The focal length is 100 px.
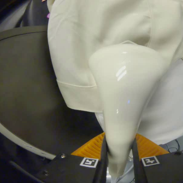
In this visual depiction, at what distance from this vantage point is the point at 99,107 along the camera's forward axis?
0.553ft

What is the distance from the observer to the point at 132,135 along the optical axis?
0.324 feet

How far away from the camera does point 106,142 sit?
11.1 centimetres

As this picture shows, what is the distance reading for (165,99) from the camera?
146 mm

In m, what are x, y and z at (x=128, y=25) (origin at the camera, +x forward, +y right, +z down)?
(0.101, 0.042, -0.106)

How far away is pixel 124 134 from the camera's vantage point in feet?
0.322

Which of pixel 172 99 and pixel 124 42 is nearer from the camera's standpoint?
pixel 124 42

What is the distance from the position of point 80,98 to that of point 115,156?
0.118 m

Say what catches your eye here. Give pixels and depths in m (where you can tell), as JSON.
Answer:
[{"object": "glossy white garment steamer", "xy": [123, 92]}, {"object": "cream button-up garment", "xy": [106, 26], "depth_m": 0.111}]

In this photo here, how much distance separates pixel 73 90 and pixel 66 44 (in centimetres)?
8.7

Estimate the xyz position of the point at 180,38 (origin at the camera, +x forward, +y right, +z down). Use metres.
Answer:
(0.085, 0.128, -0.101)

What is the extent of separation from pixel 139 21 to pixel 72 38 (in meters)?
0.102

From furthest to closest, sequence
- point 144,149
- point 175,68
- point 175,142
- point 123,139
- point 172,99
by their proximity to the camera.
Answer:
1. point 175,142
2. point 172,99
3. point 175,68
4. point 123,139
5. point 144,149

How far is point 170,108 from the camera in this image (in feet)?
0.491

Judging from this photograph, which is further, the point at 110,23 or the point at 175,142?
the point at 175,142

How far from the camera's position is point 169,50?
0.331 ft

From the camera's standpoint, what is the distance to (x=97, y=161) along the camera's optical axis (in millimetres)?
64

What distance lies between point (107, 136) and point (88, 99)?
3.06 inches
